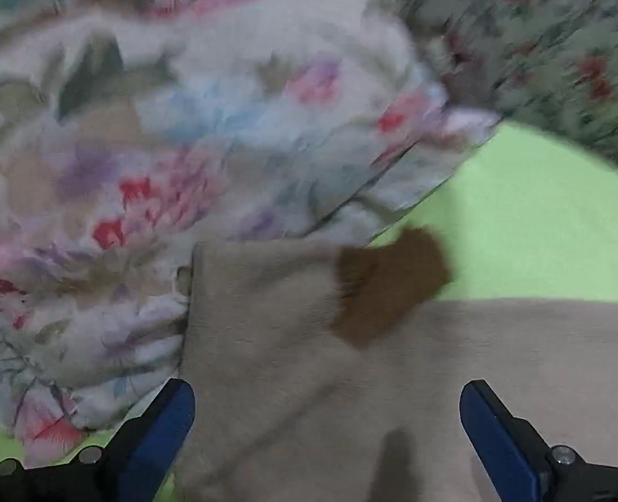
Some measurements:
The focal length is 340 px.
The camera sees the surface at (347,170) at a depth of 0.207m.
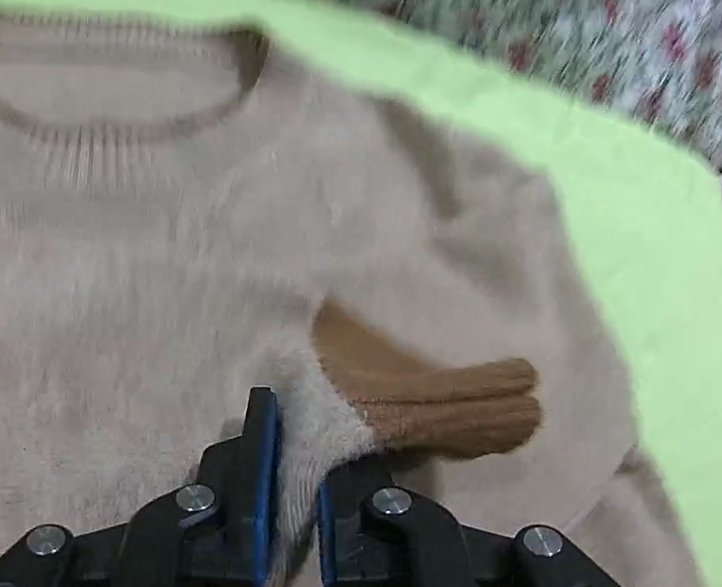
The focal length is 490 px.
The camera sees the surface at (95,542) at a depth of 0.068m.
